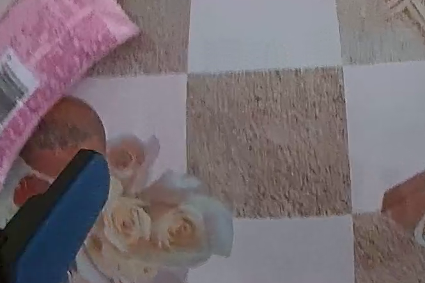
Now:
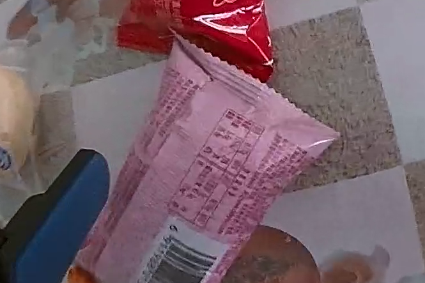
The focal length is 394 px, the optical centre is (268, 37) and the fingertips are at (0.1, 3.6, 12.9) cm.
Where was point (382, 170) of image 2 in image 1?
[170, 73]
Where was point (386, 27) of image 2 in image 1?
out of view
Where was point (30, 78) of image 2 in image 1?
out of view
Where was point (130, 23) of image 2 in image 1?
out of view
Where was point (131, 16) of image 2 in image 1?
out of view
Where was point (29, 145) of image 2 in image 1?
out of view
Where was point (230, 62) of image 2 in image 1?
out of view
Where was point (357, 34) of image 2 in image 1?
out of view
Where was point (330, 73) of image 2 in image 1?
out of view
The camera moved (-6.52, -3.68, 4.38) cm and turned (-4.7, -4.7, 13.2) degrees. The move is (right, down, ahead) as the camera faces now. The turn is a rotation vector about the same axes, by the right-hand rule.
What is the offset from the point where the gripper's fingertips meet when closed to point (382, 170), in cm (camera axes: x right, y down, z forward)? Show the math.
Same point in image 1: (170, 73)
Lens distortion: large, but it has little effect on this depth
With the camera's turn undone = (170, 73) rotated by (4.7, 4.7, -13.2) degrees = (211, 58)
Parallax in x = 211 − 382 = -171 px
Pixels from centre = 211 − 268 = -57 px
Depth = (focal length × move right − pixels from centre × move ahead) ÷ parallax = (394 × (-6.52) − (-57) × 4.38) ÷ (-171) = (-2568.88 − (-249.66)) ÷ (-171) = -2319.22 ÷ (-171) = 13.6 cm
Right of the camera ≈ 4.2 cm
Down from the camera ≈ 4.9 cm
From the fingertips = (right, down, depth) − fingertips = (4.2, 4.9, 13.6) − (0.1, 3.6, 12.9) = (4.1, 1.3, 0.7) cm
Between the fingers? maybe
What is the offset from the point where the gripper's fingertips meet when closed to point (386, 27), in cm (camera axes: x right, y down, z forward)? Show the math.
Same point in image 1: out of view, so can't triangulate
Depth ≈ 14.1 cm
Right of the camera ≈ 4.4 cm
Down from the camera ≈ -0.4 cm
From the fingertips = (right, down, depth) − fingertips = (4.4, -0.4, 14.1) − (0.1, 3.6, 12.9) = (4.3, -4.0, 1.2) cm
Between the fingers? no
